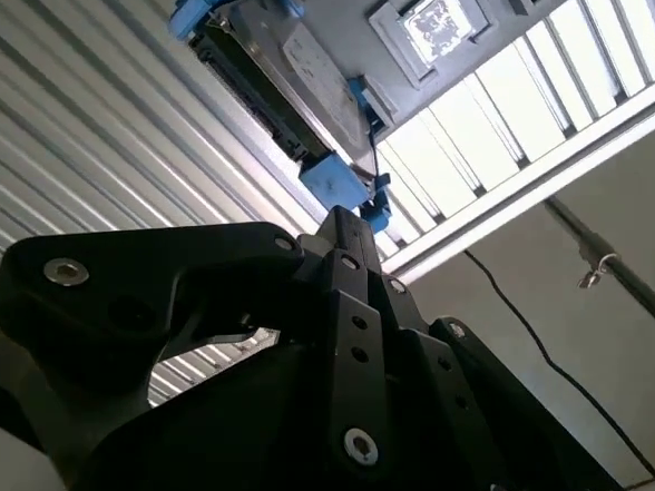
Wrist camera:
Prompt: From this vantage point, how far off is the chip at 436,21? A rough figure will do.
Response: 28 centimeters

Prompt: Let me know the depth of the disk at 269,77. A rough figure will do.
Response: 17 centimeters

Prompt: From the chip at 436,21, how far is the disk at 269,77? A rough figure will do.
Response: 16 centimeters

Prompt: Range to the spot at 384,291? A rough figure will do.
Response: 12 centimeters

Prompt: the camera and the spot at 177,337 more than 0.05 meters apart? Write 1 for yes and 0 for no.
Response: 1

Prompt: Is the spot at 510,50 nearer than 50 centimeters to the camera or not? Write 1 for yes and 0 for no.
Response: 1

